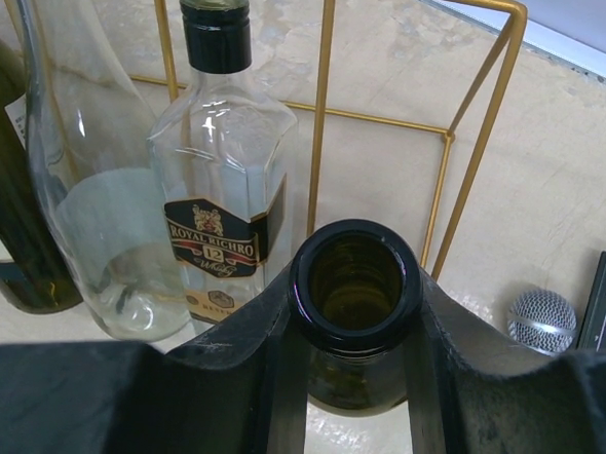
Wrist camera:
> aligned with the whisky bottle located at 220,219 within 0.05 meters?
Nope.
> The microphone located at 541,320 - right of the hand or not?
Yep.
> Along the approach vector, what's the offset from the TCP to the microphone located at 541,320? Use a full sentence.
For the fingertips to be even with the microphone located at 541,320, the arm must advance 8.5 centimeters.
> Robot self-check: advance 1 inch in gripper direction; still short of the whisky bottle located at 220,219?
Yep.
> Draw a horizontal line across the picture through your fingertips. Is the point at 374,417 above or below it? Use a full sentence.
In the picture, the point at 374,417 is below the fingertips.
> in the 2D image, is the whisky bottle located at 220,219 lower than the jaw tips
Nope.
